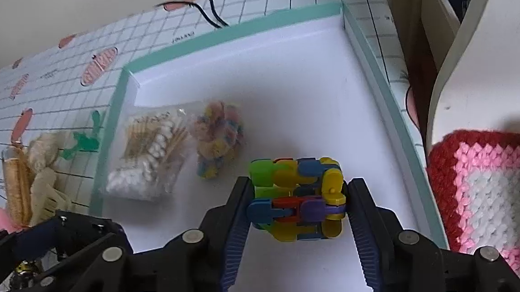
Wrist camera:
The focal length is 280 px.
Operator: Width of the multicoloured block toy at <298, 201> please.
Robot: 36 mm
